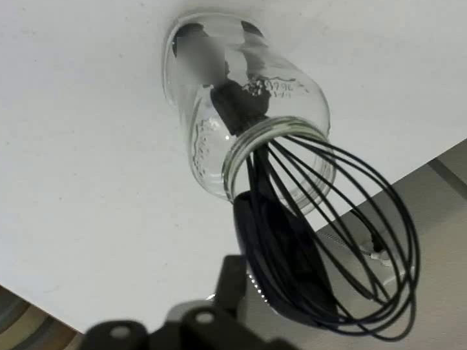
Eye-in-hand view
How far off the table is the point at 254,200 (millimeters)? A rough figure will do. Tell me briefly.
The point at 254,200 is 190 mm above the table.
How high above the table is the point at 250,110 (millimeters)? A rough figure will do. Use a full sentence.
Relative to the table, the height of the point at 250,110 is 146 mm.
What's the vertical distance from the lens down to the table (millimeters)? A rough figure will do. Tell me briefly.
The lens's height over the table is 364 mm.
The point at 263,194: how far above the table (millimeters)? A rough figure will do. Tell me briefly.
The point at 263,194 is 188 mm above the table.
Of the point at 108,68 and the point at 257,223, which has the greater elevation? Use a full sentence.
Of the point at 108,68 and the point at 257,223, the point at 257,223 is higher.
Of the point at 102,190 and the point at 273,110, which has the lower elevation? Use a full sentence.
Of the point at 102,190 and the point at 273,110, the point at 102,190 is lower.
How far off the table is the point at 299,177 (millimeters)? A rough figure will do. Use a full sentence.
Measured up from the table, the point at 299,177 is at 175 mm.
